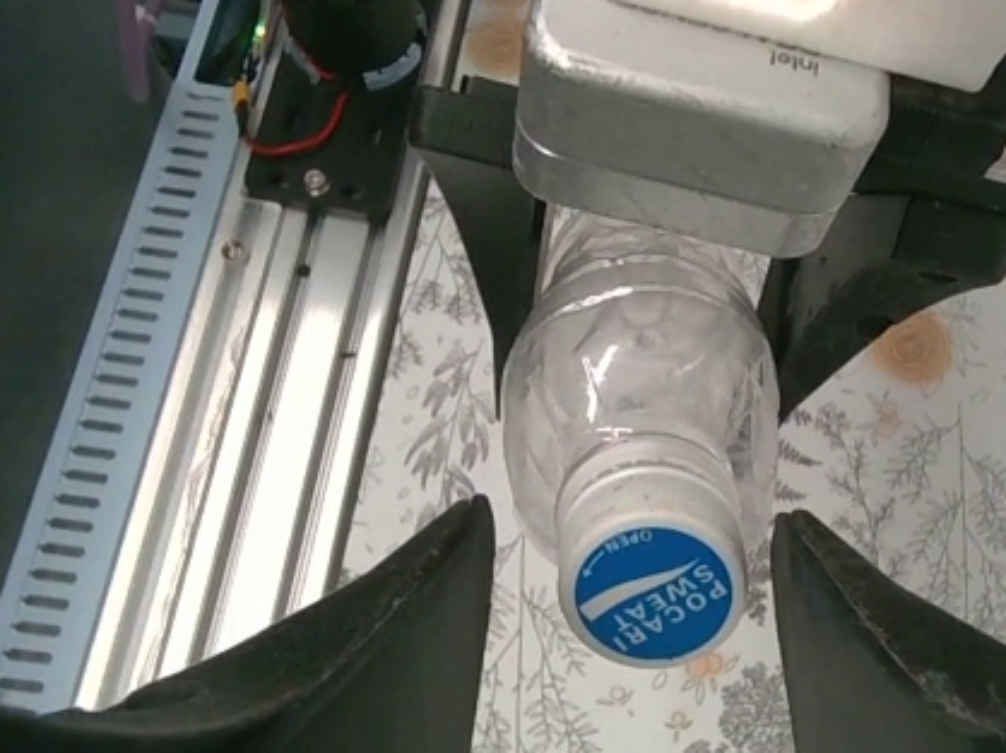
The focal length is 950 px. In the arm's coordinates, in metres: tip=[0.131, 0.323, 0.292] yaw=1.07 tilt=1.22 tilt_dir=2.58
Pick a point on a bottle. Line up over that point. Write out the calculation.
Bottle: pixel (641, 374)
Spot straight below the gripper: (631, 529)
Gap right in the picture ≈ 0.003 m
Gap up in the picture ≈ 0.031 m
Picture right, in the arm's axes = (cos(yaw), sin(yaw)) = (cos(1.07), sin(1.07)) = (0.480, 0.877)
Picture up, in the arm's axes = (-sin(yaw), cos(yaw)) = (-0.877, 0.480)
Move = gap right × picture right + gap up × picture up = 0.003 × (0.480, 0.877) + 0.031 × (-0.877, 0.480) = (-0.026, 0.018) m
New position = tip + move = (0.131, 0.323) + (-0.026, 0.018) = (0.105, 0.341) m
Distance to move = √((-0.026)² + 0.018²) = 0.032 m
Lined up before the move (within 0.02 m)? 0.032 ≥ 0.02, so no
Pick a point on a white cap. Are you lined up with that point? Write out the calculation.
White cap: pixel (651, 542)
Spot straight below the gripper: (631, 529)
Gap right in the picture ≈ 0.001 m
Gap up in the picture ≈ -0.004 m
Picture right, in the arm's axes = (cos(yaw), sin(yaw)) = (cos(1.07), sin(1.07)) = (0.480, 0.877)
Picture up, in the arm's axes = (-sin(yaw), cos(yaw)) = (-0.877, 0.480)
Move = gap right × picture right + gap up × picture up = 0.001 × (0.480, 0.877) + (-0.004) × (-0.877, 0.480) = (0.004, -0.001) m
New position = tip + move = (0.131, 0.323) + (0.004, -0.001) = (0.135, 0.322) m
Distance to move = √(0.004² + (-0.001)²) = 0.004 m
Lined up (within 0.02 m)? 0.004 < 0.02, so yes
